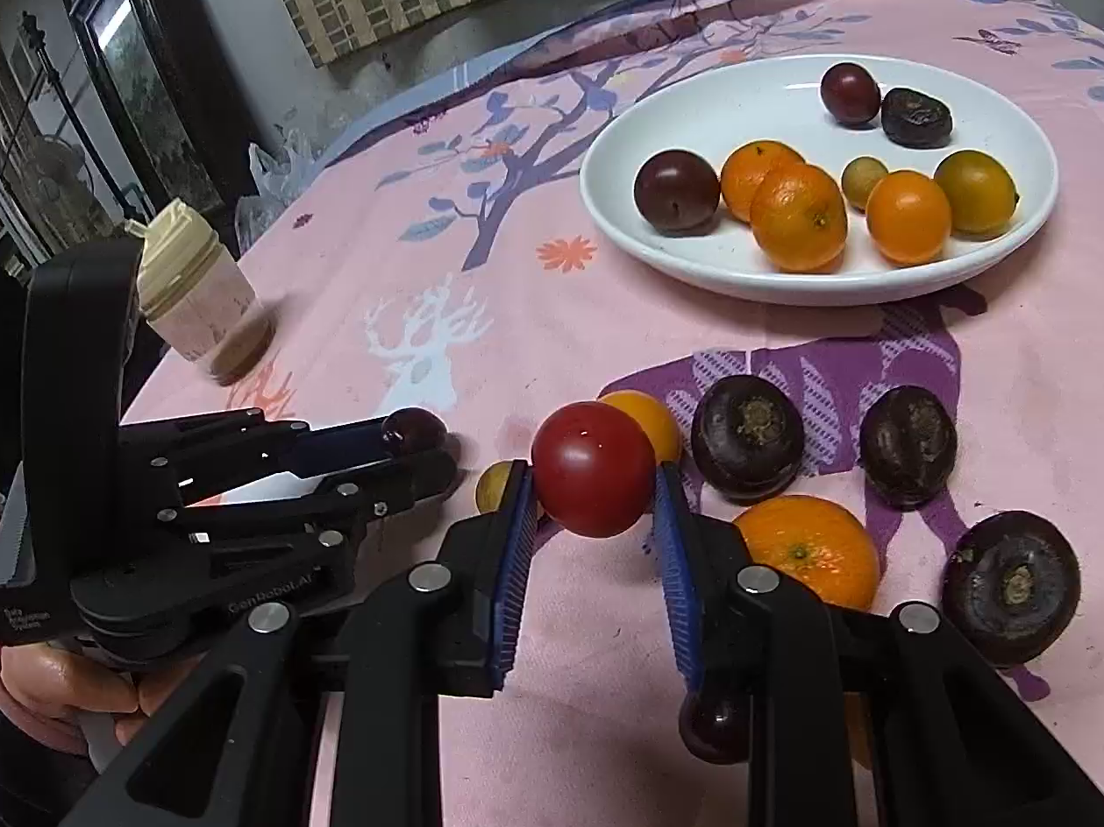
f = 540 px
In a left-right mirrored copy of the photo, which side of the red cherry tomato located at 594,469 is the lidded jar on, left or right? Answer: Right
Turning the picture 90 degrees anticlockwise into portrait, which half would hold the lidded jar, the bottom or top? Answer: Bottom
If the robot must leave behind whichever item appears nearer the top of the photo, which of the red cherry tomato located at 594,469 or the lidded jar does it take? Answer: The red cherry tomato
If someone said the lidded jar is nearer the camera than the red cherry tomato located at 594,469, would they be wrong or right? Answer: Wrong
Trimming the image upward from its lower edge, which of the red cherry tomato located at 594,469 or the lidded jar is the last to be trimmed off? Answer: The lidded jar
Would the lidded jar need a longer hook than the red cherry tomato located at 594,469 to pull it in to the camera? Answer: Yes
